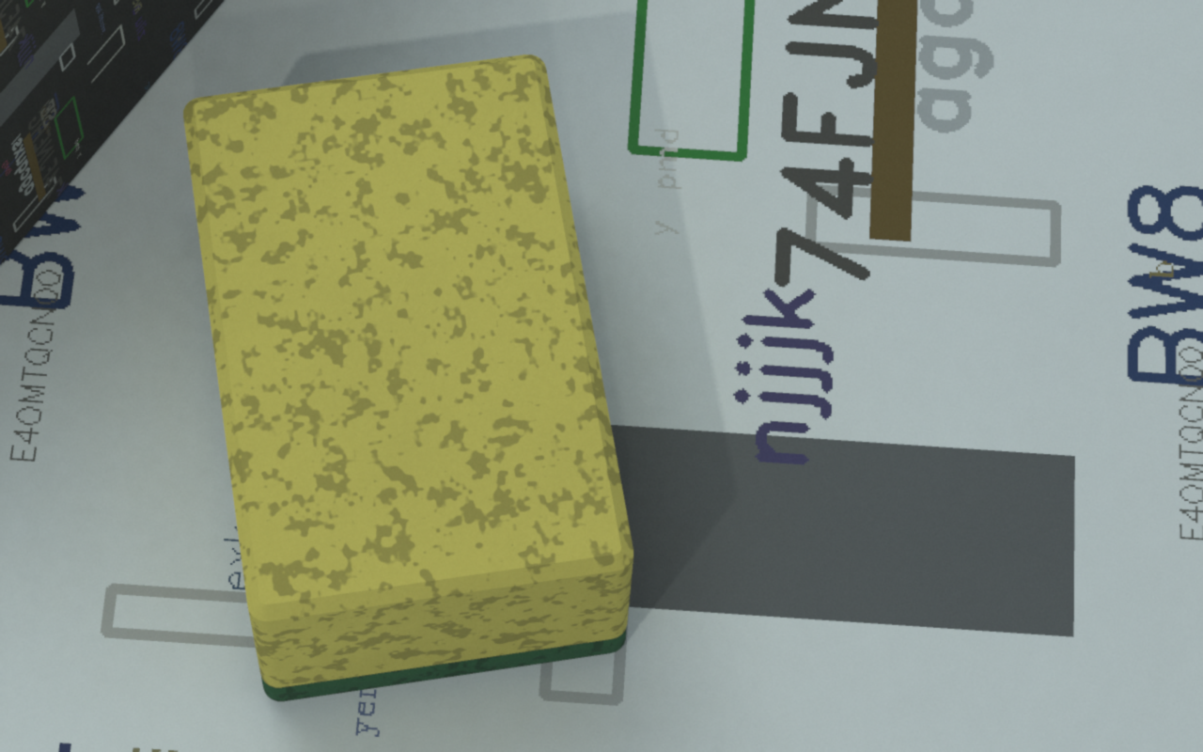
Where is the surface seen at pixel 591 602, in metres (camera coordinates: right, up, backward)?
(-0.002, -0.036, -0.552)

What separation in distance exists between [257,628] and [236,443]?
3.0cm

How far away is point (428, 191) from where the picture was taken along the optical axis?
1.857 ft

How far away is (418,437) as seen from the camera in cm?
54.8

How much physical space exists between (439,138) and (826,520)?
0.092 meters

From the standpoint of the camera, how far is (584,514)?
54.3 centimetres

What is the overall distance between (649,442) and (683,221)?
43 mm

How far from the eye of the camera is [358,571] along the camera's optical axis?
1.766ft

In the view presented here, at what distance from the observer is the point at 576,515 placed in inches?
21.38

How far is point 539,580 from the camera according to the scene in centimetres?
54.0

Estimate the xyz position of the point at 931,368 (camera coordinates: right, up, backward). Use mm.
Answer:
(57, 1, -600)

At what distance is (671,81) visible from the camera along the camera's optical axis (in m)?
0.622

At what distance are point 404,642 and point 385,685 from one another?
2.0cm

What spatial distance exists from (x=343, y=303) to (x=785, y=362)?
8.5cm

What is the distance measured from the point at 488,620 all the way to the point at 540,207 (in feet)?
0.223

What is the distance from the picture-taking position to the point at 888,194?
24.17 inches

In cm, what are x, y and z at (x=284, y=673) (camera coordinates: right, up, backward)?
(-5.1, -4.8, -55.9)

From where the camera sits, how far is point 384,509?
54.3cm
